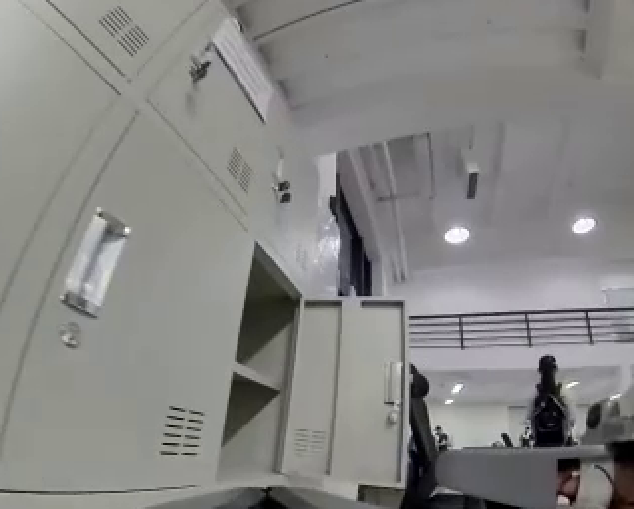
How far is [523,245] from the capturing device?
20.253 feet

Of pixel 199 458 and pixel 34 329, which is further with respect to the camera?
pixel 199 458

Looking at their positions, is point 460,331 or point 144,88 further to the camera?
point 460,331

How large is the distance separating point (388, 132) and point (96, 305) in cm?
180.6

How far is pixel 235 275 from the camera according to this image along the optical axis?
0.47 m

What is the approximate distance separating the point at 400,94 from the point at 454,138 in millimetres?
3649

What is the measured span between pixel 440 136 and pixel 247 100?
4889mm

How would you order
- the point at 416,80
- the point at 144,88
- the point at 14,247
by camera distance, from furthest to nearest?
the point at 416,80 > the point at 144,88 > the point at 14,247

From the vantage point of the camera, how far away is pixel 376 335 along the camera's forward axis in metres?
0.67

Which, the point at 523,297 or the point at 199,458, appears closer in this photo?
the point at 199,458

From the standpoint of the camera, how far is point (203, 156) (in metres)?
0.45

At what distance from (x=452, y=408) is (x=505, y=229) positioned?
4175mm

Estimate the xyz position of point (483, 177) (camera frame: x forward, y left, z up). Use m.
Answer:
(5.214, -2.923, 1.433)

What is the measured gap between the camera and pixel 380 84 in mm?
1799

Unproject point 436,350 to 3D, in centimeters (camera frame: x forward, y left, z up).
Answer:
(619.2, -265.0, -198.2)

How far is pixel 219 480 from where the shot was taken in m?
0.35

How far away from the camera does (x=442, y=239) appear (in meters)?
6.46

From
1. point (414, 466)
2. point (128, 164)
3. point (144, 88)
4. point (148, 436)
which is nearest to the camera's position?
point (148, 436)

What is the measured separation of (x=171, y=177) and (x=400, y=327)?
0.55m

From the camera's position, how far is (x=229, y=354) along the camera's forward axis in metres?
0.42

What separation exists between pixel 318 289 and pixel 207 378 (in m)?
0.59

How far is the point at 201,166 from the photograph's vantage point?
43.8cm

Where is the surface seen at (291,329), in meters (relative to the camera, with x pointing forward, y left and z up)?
(0.751, 0.064, -0.190)
